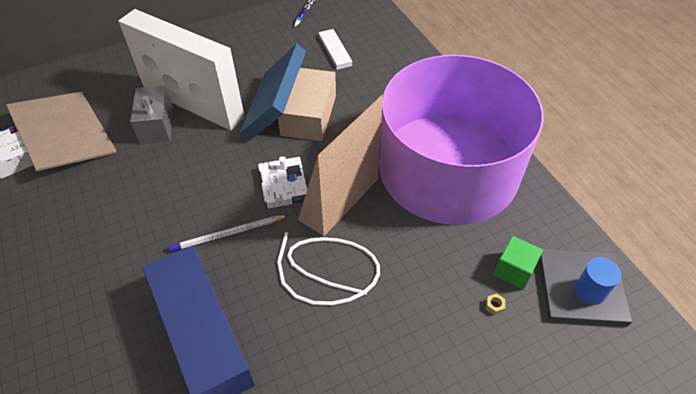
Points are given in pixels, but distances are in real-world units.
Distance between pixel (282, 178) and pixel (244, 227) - 86 millimeters
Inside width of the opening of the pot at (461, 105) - 186 millimeters
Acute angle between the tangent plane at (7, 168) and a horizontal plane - 90 degrees
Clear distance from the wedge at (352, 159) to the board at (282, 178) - 8 millimeters
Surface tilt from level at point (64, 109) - 15 degrees
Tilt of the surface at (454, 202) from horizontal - 89 degrees
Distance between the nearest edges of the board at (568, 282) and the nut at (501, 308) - 47 millimeters
